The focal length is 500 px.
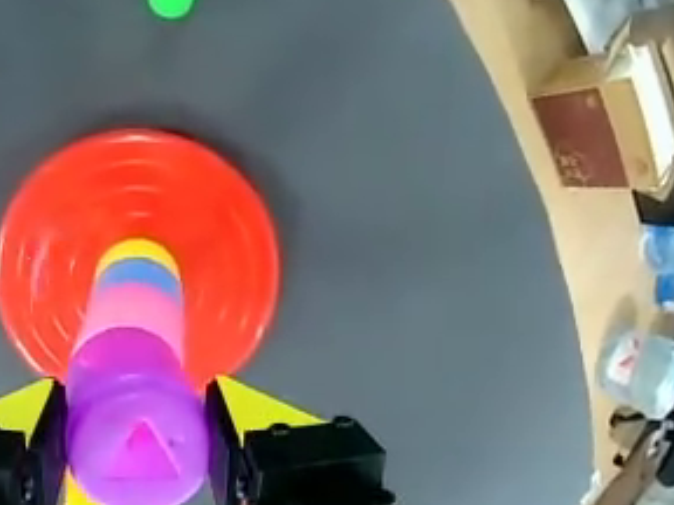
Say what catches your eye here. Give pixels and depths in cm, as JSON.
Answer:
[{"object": "purple cylinder", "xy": [136, 447], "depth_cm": 9.3}]

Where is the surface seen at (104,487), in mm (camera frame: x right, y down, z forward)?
(-46, 54, 92)

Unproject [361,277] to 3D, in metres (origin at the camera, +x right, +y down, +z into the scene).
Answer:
(0.017, 0.017, 0.344)

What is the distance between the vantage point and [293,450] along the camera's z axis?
85 mm

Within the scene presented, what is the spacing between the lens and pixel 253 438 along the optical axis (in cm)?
8.8

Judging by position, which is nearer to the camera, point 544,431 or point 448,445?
point 448,445

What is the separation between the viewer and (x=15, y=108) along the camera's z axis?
0.763 ft

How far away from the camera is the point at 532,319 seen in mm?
430

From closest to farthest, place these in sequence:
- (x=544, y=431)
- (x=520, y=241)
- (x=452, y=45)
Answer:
(x=452, y=45), (x=520, y=241), (x=544, y=431)

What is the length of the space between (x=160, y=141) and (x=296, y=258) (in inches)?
4.55

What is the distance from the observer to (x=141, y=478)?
0.309ft

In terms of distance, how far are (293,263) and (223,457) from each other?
0.230 m

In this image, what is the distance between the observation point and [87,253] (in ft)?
0.791

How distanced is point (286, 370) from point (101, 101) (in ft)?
0.696

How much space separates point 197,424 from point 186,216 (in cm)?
18.6

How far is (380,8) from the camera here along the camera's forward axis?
323mm

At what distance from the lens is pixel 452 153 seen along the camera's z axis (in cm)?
36.3

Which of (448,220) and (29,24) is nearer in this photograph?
(29,24)
